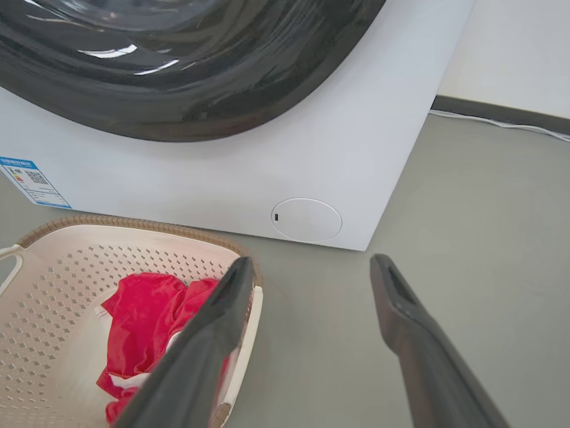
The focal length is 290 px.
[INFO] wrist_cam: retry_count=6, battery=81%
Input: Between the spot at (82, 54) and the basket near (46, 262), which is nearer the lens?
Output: the spot at (82, 54)
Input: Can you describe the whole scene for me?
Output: A gripper reaches over a plain grey floor in front of a white front-loading machine with a dark, glossy round door. To the left sits a pale basket with red and white fabric inside. A thin white cable runs along the base of the wall at the upper right.
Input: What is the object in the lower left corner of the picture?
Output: It is a pale, perforated laundry basket with a tan rim.
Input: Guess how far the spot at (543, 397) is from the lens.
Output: about 38.2 cm
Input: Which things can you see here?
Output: I can see a white front-loading machine with a dark round door, a basket, red and white fabric, a thin white cable and two gripper fingers.
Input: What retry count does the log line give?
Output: A retry count of 6.
